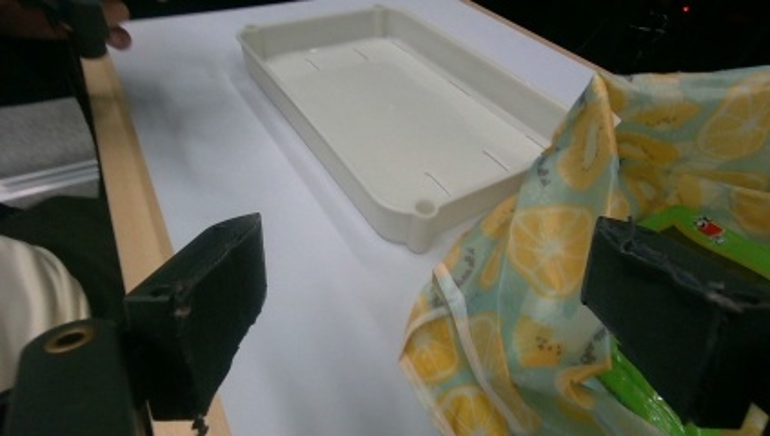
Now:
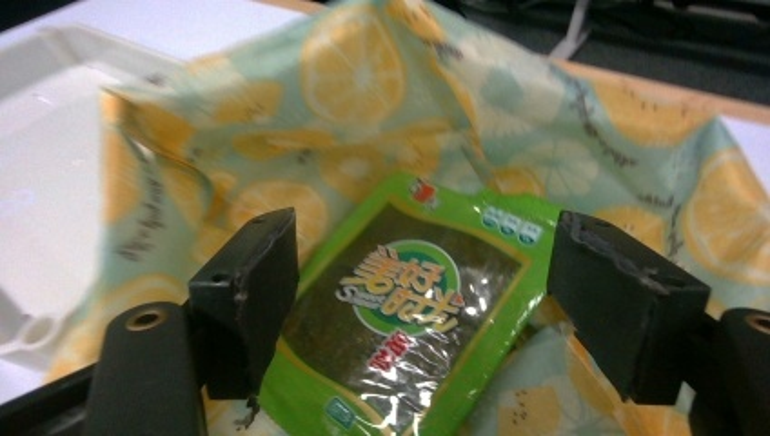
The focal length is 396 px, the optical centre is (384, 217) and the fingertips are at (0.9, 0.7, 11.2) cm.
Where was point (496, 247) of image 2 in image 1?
out of view
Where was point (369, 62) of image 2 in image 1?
[760, 116]
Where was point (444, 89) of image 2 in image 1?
out of view
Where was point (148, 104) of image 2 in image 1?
[619, 91]
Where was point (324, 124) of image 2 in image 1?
[688, 147]
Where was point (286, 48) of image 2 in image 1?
[716, 86]
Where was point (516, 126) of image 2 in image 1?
out of view
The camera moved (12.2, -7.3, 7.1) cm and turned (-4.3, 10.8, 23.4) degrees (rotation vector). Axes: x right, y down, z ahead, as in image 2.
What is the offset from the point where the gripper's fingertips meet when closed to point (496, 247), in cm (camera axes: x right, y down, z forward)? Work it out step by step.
Match in image 1: out of view, so can't triangulate
Depth by eye ≈ 18.2 cm
Right of the camera = (x − centre x) × depth ÷ focal length = (496 − 384) × 18.2 ÷ 396 = 5.1 cm
Down from the camera = (y − centre y) × depth ÷ focal length = (247 − 217) × 18.2 ÷ 396 = 1.4 cm
Offset = (right, down, depth) − fingertips = (5.1, 1.4, 18.2) − (0.9, 0.7, 11.2) = (4.2, 0.7, 7.0) cm
If I closed now, would that point be between the fingertips? no
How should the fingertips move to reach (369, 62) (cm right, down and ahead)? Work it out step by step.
Match in image 1: (760, 116)
Lens distortion: small
Without the rotation = (760, 116) rotated by (4.3, -10.8, -23.4) degrees = (583, -15)
Shift in x = 583 − 369 = 214 px
Pixels from centre = 583 − 384 = 199 px
Depth = (focal length × move right − pixels from centre × move ahead) ÷ shift = (396 × 12.2 − 199 × 7.1) ÷ 214 = (4831.2 − 1412.9) ÷ 214 = 3418.3 ÷ 214 = 16.0 cm
Right of the camera = (x − centre x) × depth ÷ focal length = (369 − 384) × 16.0 ÷ 396 = -0.6 cm
Down from the camera = (y − centre y) × depth ÷ focal length = (62 − 217) × 16.0 ÷ 396 = -6.3 cm
Offset = (right, down, depth) − fingertips = (-0.6, -6.3, 16.0) − (0.9, 0.7, 11.2) = (-1.5, -7.0, 4.8) cm
If I closed now, would that point be between the fingertips? no
